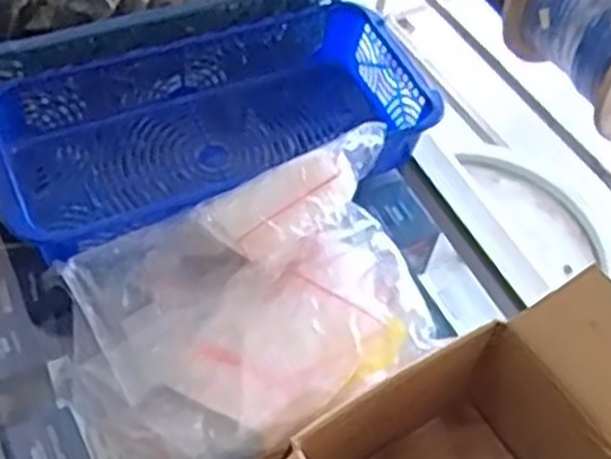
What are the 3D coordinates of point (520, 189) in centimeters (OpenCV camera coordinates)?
(25.6, -4.8, 106.6)

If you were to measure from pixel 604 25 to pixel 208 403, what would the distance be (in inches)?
43.90

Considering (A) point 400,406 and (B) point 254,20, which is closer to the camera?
(A) point 400,406

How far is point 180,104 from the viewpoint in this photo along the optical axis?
603 mm

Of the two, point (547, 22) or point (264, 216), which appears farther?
point (547, 22)

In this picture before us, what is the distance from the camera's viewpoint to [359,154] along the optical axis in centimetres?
51.3

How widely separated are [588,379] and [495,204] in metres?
0.683

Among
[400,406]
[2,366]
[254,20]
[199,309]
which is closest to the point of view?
[400,406]

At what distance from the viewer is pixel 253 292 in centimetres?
47.9

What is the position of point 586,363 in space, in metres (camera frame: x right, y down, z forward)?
(0.127, 0.061, 0.409)

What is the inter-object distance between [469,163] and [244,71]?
504 millimetres

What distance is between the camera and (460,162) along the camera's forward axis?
104.8 centimetres

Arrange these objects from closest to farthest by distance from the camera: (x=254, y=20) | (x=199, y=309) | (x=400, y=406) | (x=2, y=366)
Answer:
1. (x=400, y=406)
2. (x=199, y=309)
3. (x=254, y=20)
4. (x=2, y=366)

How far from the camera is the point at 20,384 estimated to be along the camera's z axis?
0.660m

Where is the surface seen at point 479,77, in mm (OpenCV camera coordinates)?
(459, -401, 2340)

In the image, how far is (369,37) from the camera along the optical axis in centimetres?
60.6

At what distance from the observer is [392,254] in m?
0.499

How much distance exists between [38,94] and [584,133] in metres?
1.394

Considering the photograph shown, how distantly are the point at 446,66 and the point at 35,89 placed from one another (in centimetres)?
190.6

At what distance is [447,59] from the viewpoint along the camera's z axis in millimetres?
2329

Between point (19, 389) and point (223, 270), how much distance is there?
26.7cm

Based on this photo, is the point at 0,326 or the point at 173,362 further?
the point at 0,326

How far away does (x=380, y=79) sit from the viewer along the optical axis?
1.994 feet
